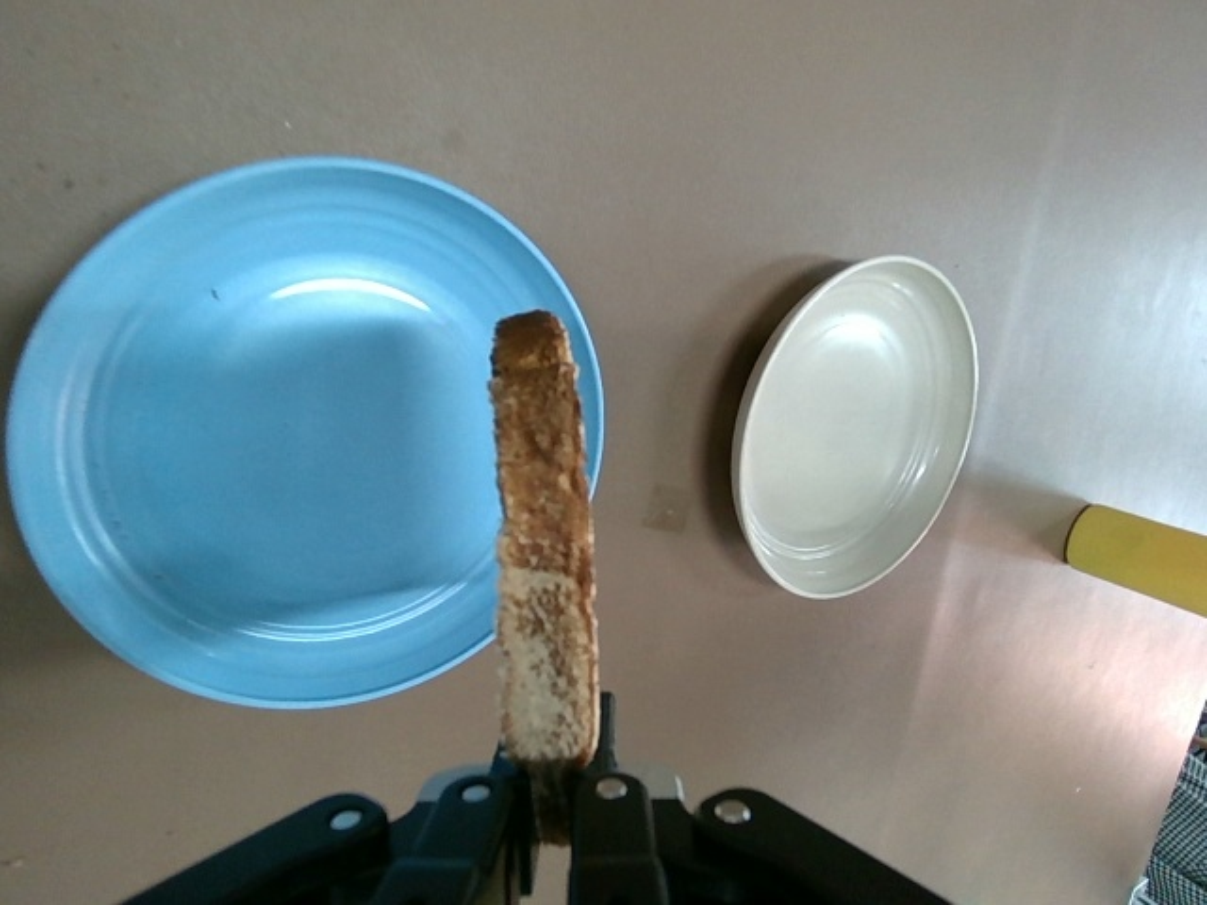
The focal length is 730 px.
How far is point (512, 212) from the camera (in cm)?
29.4
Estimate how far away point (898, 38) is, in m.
0.38
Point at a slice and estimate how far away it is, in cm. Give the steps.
Pixel: (544, 587)
Endpoints: (536, 311), (555, 843)
Size in the image = √((555 − 536)² + (843 − 311)²) = 532 px
Real size ≈ 9.6 cm
Depth = focal length × real size / size in the image = 730 × 9.6 / 532 = 13.2 cm
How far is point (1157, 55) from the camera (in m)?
0.52
